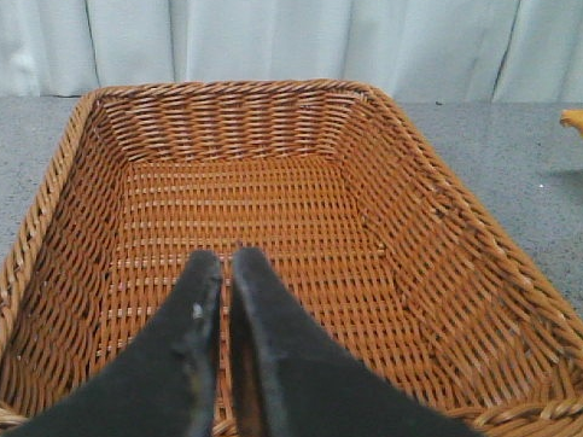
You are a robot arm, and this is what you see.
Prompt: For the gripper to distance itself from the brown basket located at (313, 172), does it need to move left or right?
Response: left

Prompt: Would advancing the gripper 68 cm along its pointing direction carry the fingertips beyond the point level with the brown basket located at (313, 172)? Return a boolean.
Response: true

